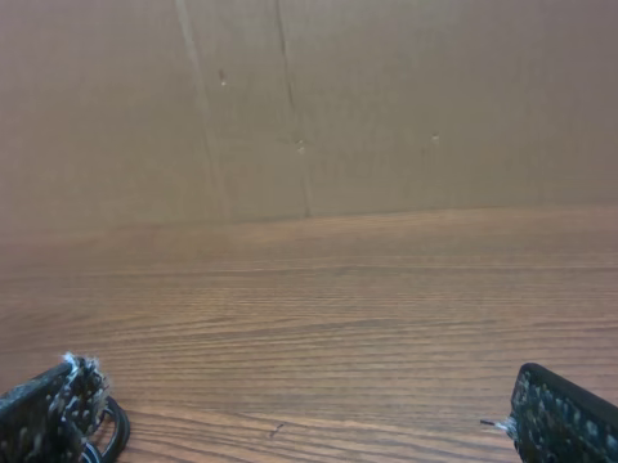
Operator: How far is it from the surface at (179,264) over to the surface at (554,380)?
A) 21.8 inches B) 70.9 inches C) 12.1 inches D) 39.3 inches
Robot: A
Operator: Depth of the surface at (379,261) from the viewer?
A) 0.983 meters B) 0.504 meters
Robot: B
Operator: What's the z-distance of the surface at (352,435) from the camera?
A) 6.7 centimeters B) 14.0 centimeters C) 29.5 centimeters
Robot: C
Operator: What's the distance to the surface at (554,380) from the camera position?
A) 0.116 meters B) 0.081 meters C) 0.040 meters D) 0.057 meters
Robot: B
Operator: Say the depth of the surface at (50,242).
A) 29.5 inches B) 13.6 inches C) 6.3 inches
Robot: A
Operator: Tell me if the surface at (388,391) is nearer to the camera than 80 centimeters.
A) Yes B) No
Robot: A
